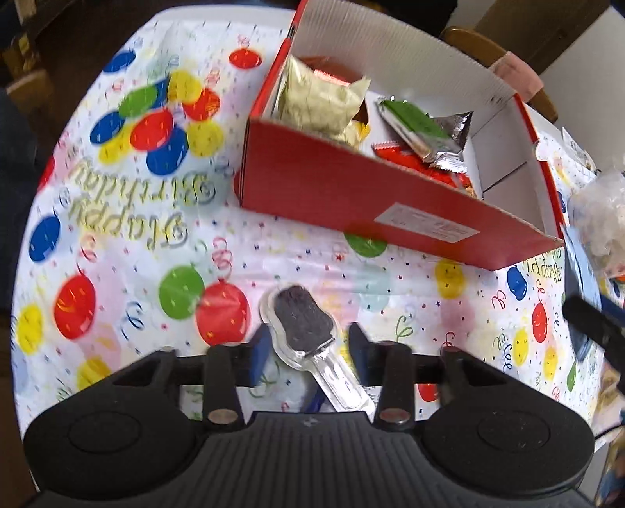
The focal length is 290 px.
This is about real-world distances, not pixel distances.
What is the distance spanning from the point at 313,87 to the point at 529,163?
24.2 centimetres

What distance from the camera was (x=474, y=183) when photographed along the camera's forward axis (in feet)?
1.06

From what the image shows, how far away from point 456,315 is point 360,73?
0.29 m

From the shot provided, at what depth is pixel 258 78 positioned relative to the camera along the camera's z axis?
283 mm

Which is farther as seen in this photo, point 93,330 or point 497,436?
point 93,330

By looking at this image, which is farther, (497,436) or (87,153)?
(87,153)

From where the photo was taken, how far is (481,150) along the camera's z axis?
329 mm

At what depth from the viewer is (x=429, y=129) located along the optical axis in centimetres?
27.1

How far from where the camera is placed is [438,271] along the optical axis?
26.7 centimetres

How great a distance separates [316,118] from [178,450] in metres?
0.23

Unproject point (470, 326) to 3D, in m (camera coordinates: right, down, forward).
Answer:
(0.163, 0.067, 0.259)

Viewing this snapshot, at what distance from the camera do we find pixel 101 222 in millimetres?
199

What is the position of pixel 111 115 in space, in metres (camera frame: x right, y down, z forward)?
(-0.208, -0.152, 0.227)

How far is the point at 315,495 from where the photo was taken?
0.04m

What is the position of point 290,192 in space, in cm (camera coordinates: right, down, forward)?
(-1.3, -4.6, 19.7)

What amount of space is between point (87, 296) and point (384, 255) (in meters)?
0.26

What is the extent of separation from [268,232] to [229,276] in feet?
0.16

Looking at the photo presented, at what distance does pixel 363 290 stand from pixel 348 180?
10.5 centimetres

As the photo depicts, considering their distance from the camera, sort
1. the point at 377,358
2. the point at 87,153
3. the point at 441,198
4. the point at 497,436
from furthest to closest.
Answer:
the point at 87,153, the point at 441,198, the point at 377,358, the point at 497,436

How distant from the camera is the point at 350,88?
20.6 cm

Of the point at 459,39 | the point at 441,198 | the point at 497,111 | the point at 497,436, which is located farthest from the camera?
the point at 459,39

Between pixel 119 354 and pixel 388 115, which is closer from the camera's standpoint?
pixel 119 354

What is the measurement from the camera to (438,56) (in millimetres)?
250
